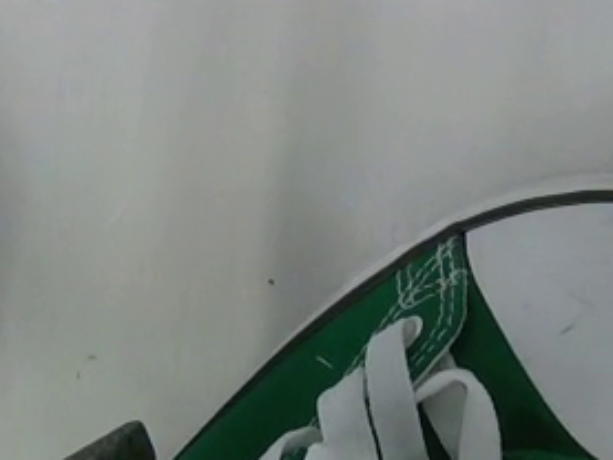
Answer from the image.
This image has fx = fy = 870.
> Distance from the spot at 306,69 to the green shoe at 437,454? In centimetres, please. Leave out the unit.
12.7
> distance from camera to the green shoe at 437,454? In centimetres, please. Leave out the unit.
19.2
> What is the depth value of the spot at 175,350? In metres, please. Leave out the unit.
0.275
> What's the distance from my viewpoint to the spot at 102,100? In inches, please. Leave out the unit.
11.6
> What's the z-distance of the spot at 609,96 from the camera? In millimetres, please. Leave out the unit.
231
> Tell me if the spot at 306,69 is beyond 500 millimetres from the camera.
No
